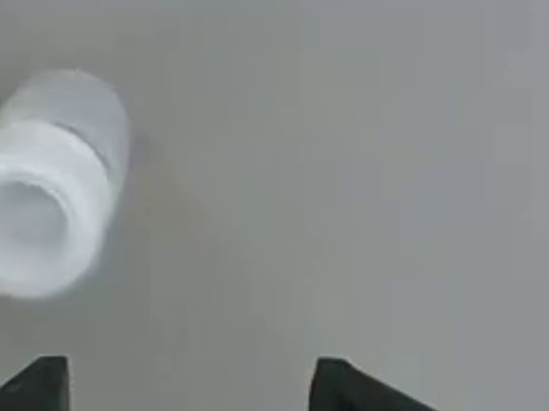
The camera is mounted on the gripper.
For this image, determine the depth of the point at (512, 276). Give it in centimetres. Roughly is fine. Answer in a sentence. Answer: From where the picture was taken, the point at (512, 276) is about 27 centimetres away.
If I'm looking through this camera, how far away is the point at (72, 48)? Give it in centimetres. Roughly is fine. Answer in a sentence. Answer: The point at (72, 48) sits 21 centimetres from the camera.
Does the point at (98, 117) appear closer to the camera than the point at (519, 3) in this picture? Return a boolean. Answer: true
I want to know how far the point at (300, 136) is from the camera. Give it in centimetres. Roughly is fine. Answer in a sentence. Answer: The depth of the point at (300, 136) is 23 centimetres.
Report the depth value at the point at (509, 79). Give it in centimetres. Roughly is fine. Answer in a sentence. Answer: The distance from the camera to the point at (509, 79) is 24 centimetres.
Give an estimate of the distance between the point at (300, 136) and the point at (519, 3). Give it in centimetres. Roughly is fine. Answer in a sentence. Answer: The segment joining the point at (300, 136) and the point at (519, 3) has a length of 7 centimetres.
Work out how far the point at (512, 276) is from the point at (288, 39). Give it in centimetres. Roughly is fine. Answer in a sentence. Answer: The point at (512, 276) and the point at (288, 39) sit about 11 centimetres from each other.
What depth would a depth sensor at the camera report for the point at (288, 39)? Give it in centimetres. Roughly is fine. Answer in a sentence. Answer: From where the picture was taken, the point at (288, 39) is about 22 centimetres away.
